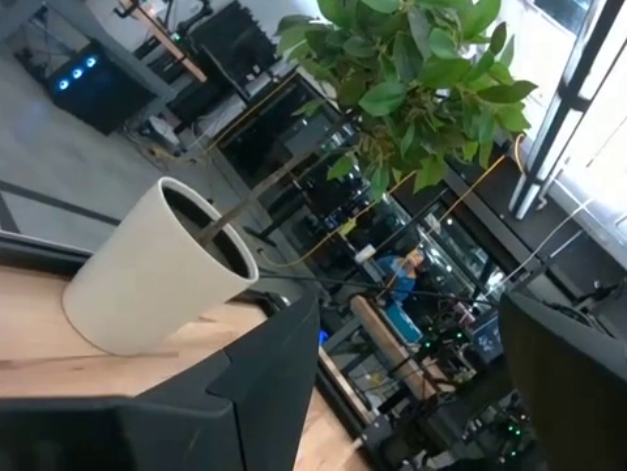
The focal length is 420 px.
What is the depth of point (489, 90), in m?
0.356
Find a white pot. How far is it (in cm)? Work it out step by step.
Location: (150, 281)
Endpoints: (112, 236), (194, 318)
Size in the image = √((194 − 112)² + (318 − 236)²) = 116 px
Physical size ≈ 10.5 cm
Distance from the camera = focal length × physical size / size in the image = 420 × 10.5 / 116 = 38.0 cm
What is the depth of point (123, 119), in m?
3.393
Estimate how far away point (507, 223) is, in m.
4.753
